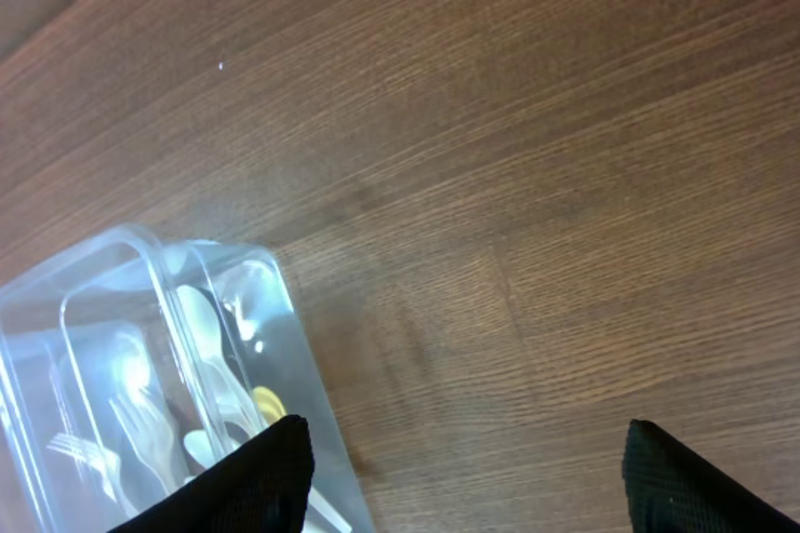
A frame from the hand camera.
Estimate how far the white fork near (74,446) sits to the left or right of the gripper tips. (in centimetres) 31.8 centimetres to the left.
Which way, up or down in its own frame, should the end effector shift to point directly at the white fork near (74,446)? Down.
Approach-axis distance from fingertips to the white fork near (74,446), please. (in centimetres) 21.4 centimetres.
